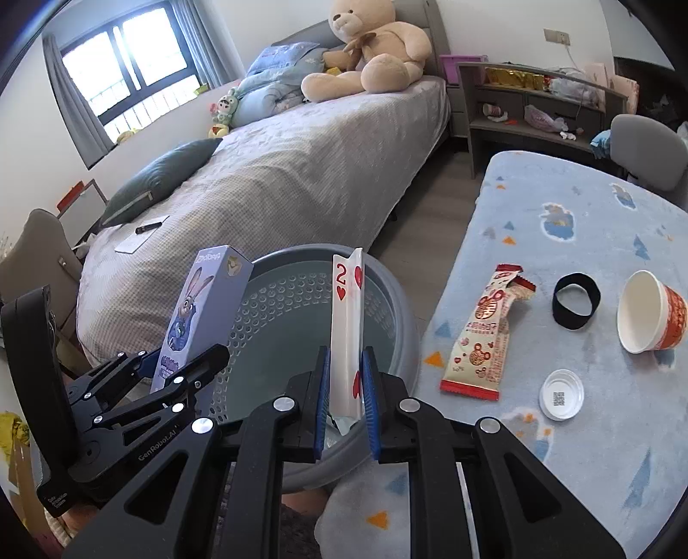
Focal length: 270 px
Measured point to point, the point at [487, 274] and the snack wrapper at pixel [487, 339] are nine centimetres apart.
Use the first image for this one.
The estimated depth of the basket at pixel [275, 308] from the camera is thirty-six centimetres.
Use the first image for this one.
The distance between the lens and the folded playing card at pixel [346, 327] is thirteen centimetres.
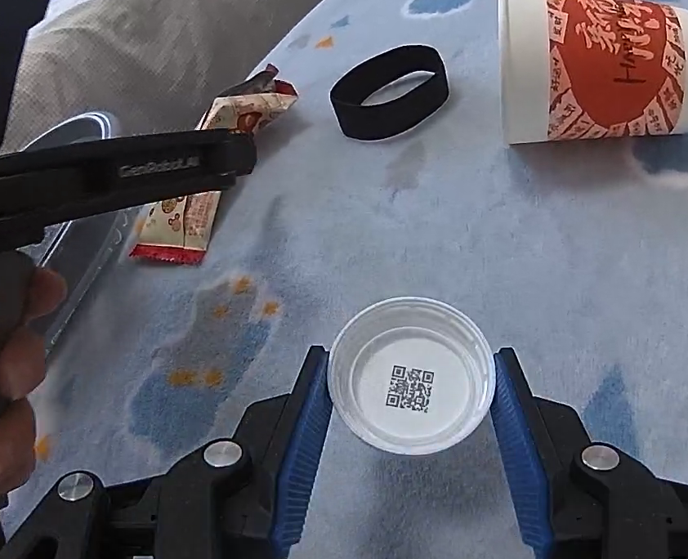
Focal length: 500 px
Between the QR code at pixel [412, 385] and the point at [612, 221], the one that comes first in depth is the QR code at pixel [412, 385].
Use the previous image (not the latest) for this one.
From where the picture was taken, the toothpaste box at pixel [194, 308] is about seventeen centimetres away.
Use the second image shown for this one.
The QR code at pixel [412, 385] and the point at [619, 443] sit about six centimetres from each other.
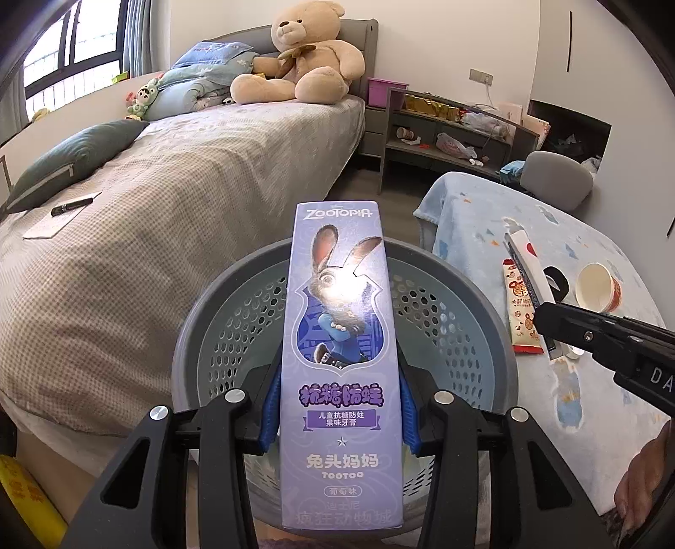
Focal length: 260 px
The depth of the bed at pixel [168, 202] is thirty centimetres.
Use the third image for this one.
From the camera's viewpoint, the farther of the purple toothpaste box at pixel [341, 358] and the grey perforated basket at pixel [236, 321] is the grey perforated basket.
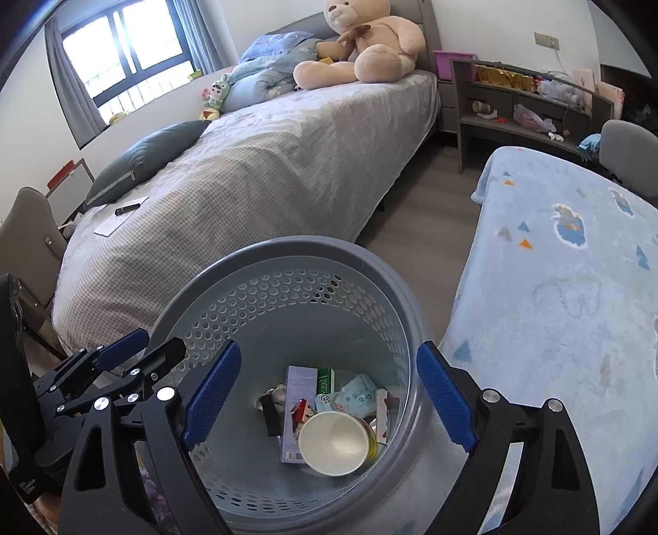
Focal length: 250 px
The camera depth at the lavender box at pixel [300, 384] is thirty-four centimetres.
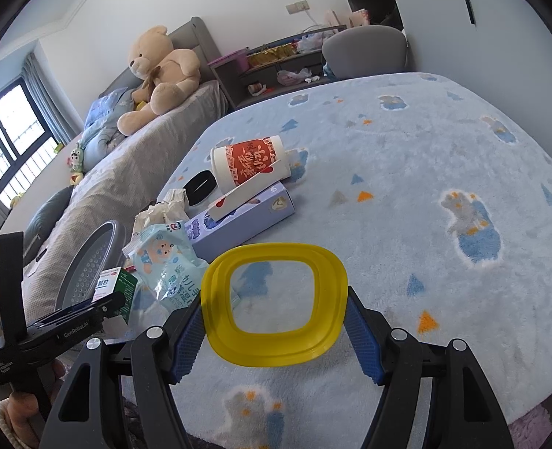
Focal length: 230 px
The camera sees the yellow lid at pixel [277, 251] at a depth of ten centimetres.
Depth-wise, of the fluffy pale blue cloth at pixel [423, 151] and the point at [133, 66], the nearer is the fluffy pale blue cloth at pixel [423, 151].
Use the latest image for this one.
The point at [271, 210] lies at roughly twenty-one centimetres from the camera.
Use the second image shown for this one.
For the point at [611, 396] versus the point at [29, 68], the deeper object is the point at [29, 68].
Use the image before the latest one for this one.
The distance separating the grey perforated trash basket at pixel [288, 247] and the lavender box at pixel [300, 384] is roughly twenty-one centimetres.
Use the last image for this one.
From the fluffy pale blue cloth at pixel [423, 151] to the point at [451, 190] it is seven centimetres.
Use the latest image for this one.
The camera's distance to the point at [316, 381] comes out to twelve centimetres.
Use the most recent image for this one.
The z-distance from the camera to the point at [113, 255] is twenty-eight centimetres.
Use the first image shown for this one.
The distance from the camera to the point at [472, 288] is twenty-three centimetres.
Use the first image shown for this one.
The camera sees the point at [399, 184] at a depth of ninety-three centimetres.
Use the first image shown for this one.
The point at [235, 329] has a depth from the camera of thirty-three centimetres.
